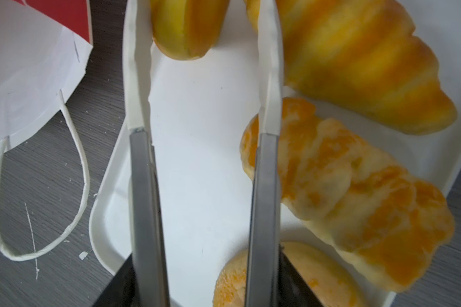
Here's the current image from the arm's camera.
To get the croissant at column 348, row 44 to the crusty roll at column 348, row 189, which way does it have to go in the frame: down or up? down
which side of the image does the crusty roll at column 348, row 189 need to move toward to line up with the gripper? left
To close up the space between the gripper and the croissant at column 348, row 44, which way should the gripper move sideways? right
